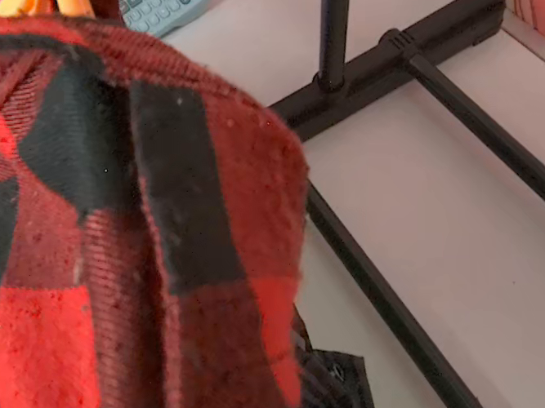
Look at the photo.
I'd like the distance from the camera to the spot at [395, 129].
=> 0.546 m
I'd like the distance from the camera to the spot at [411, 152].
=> 0.535 m
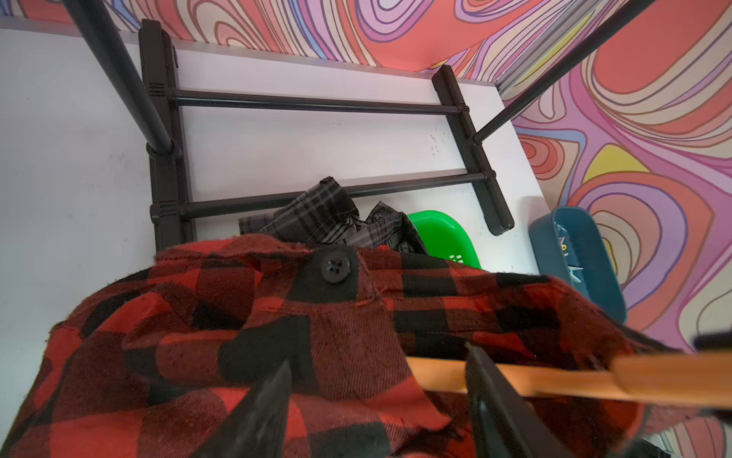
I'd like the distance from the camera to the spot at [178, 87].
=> 0.382 m
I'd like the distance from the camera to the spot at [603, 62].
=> 0.572 m
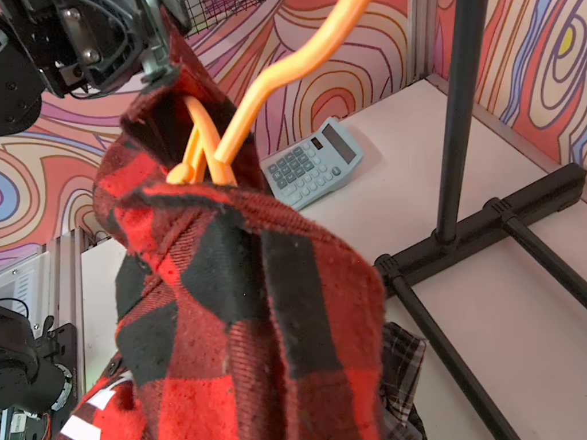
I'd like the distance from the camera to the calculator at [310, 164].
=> 0.655 m
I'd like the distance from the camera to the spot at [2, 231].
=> 0.674 m
